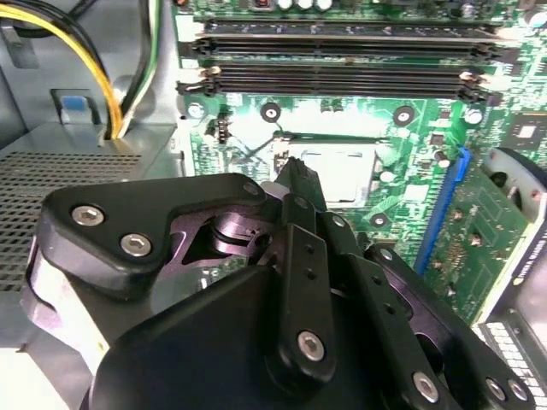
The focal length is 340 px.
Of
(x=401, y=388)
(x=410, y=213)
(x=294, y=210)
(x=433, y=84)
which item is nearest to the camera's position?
(x=401, y=388)

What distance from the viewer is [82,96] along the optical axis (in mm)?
204

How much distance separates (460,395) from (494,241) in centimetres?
10.7

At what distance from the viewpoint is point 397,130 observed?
19.7 cm

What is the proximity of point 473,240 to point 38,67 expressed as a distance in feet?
0.864

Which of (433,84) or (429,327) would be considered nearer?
(429,327)

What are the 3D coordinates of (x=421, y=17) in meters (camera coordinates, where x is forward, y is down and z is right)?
(0.163, -0.090, 0.072)

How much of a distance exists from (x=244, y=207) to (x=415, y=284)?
63 mm

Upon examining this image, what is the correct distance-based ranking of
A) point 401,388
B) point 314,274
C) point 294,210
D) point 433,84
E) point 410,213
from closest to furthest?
point 401,388 < point 314,274 < point 294,210 < point 433,84 < point 410,213

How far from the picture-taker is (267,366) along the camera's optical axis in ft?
0.211

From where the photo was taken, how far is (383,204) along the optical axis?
0.747 feet

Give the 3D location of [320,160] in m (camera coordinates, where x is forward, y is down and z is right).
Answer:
(0.205, -0.025, 0.029)

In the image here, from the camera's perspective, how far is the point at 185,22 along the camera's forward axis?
0.168 meters

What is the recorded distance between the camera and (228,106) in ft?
0.635

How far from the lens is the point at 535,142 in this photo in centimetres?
19.5

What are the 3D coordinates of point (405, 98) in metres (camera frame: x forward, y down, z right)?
(0.184, -0.057, 0.073)

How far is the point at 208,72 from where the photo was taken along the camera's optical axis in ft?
0.563

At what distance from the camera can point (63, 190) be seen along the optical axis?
7.4 cm

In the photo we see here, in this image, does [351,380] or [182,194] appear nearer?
[351,380]

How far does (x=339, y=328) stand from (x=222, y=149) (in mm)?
149

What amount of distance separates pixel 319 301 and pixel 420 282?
0.181 ft

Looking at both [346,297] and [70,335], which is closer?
[70,335]

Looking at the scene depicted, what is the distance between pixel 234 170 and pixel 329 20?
10.1 cm
